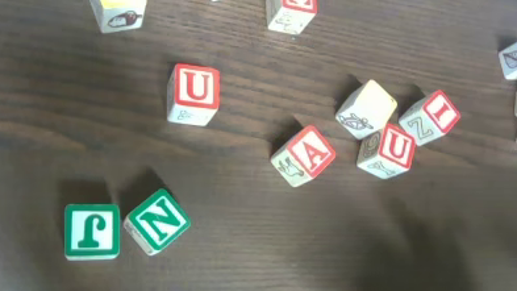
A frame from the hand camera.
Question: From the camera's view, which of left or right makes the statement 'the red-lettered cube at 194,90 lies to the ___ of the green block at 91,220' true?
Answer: right

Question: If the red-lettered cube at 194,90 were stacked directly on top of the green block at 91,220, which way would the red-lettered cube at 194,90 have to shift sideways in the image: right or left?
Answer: left

